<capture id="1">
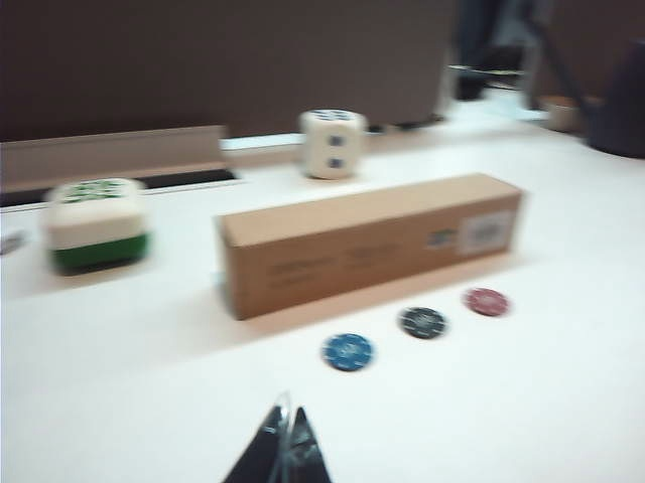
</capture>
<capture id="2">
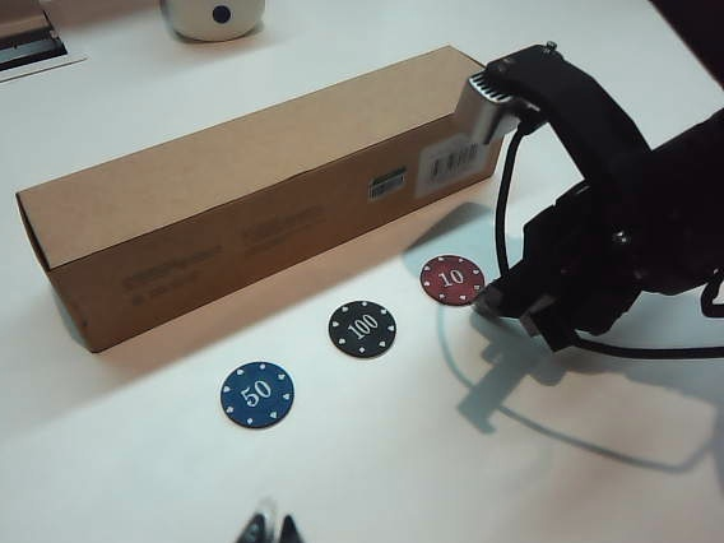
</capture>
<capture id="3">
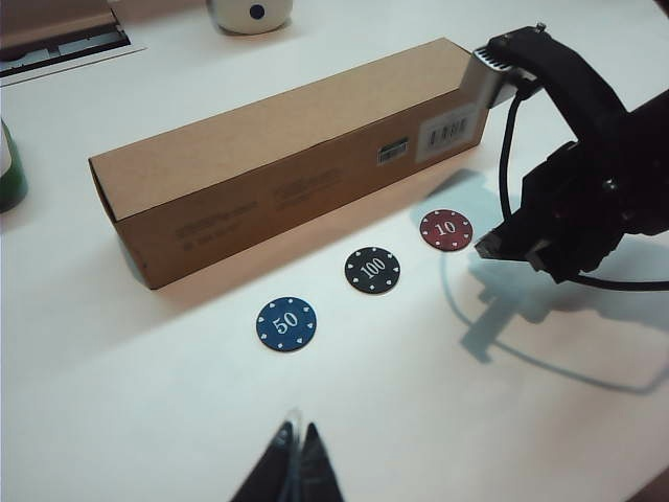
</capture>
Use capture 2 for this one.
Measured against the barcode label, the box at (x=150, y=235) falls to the left in the image.
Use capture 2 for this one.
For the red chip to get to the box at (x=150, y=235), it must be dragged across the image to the left.
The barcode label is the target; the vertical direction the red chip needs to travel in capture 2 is up.
